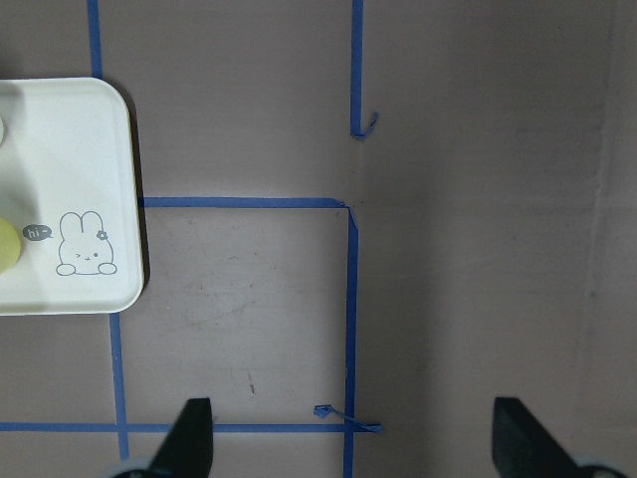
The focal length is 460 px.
the spot at pixel 442,185 z distance from camera (mm) = 449
point-to-point distance the spot at pixel 391,284–the spot at pixel 486,60 (mm) = 230
distance camera to the spot at pixel 573,364 (mm) = 484
the spot at pixel 263,222 to the spot at pixel 573,364 dist (mm) = 356
the spot at pixel 263,222 observed depth (mm) = 453
